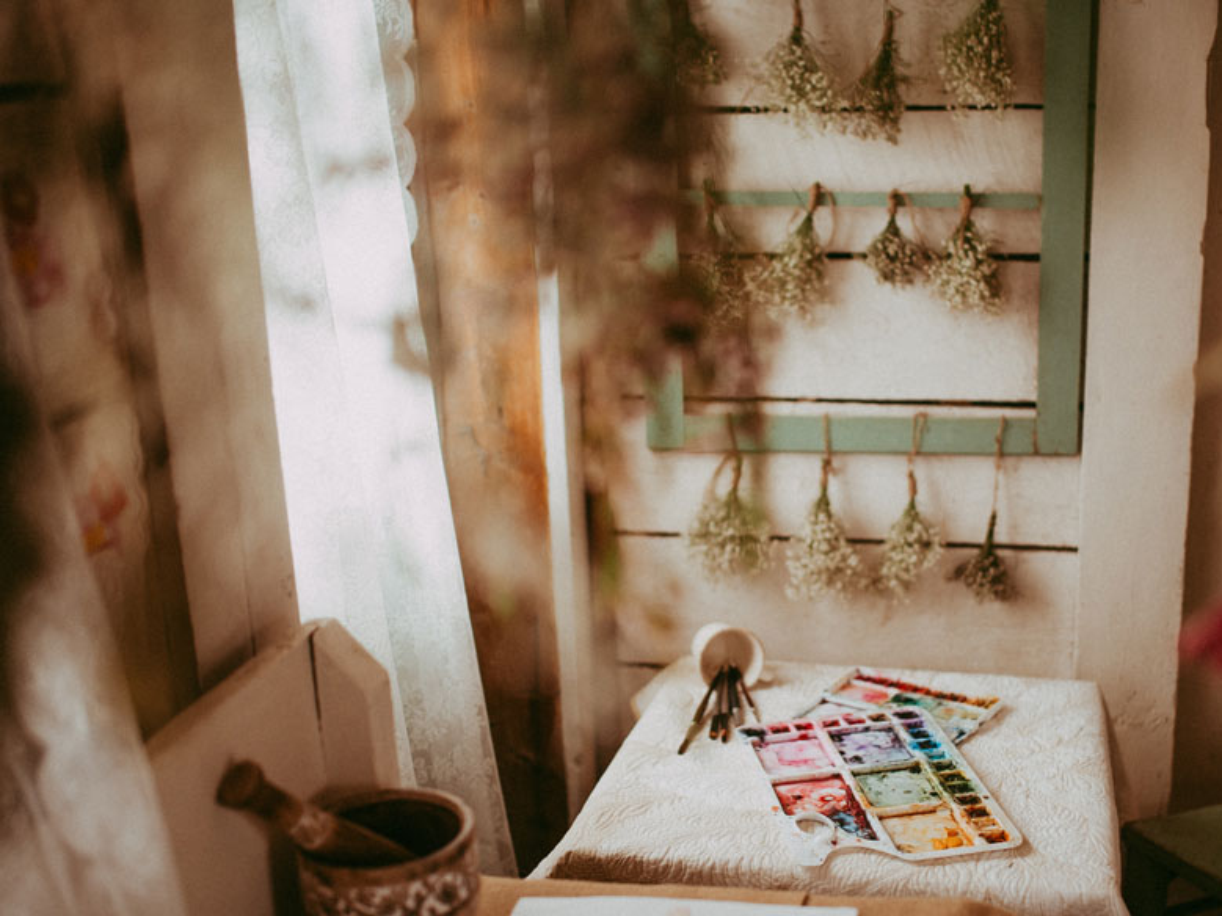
Which spans more at its longest, the watercolor palette at pixel [882, 781] or the dried flower bunch at pixel [822, 551]?
The watercolor palette

Estimate the dried flower bunch at pixel [822, 551]'s real width, not how big it looks in the image.
0.3 ft

